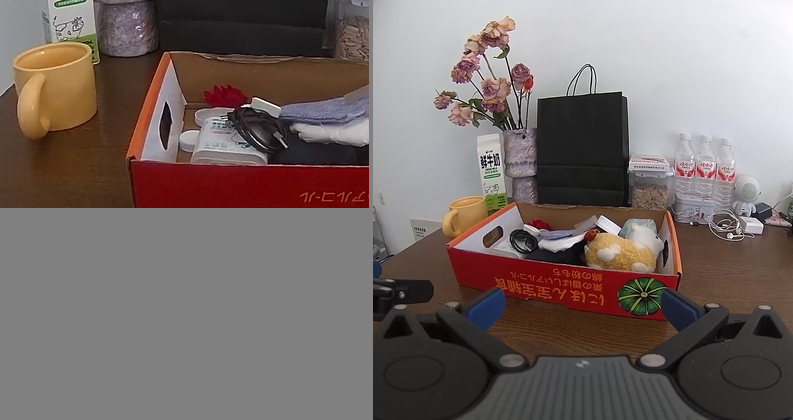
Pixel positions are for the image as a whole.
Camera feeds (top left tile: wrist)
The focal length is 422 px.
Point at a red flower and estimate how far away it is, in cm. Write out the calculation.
Position in the image: (225, 95)
Opposite edges: (203, 96), (247, 96)
Apparent span = 247 − 203 = 44 px
True span ≈ 4.8 cm
Distance = focal length × true span / apparent span = 422 × 4.8 / 44 = 46.0 cm
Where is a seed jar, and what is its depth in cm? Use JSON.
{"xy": [365, 25], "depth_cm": 62.0}
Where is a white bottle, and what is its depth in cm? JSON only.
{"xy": [228, 147], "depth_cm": 34.7}
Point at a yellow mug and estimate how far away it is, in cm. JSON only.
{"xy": [56, 87], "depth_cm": 42.1}
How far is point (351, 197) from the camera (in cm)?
29.2
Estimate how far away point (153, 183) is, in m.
0.283
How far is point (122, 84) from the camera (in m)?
0.571
